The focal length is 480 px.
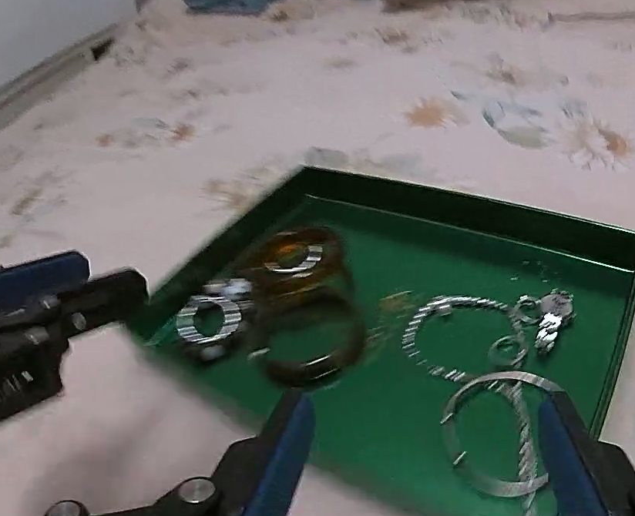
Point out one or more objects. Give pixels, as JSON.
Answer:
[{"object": "silver bangles", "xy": [461, 404]}]

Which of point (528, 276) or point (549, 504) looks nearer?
point (549, 504)

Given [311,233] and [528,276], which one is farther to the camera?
[311,233]

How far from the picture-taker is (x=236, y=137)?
607 mm

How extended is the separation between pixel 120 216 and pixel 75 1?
197.9cm

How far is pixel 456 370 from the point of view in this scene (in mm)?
257

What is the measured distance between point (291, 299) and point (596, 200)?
0.866 ft

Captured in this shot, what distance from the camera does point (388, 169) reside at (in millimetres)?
448

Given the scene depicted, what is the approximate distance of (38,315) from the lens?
0.138m

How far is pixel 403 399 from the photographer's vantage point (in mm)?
253

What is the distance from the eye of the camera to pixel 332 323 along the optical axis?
0.311m

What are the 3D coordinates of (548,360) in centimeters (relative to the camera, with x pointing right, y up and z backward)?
(13.0, -5.9, -24.5)

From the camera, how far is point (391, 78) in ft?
2.198

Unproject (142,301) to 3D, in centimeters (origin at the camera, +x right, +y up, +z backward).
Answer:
(-7.3, -1.7, -18.7)

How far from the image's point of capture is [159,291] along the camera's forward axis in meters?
0.341

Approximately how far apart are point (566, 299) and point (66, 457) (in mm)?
350
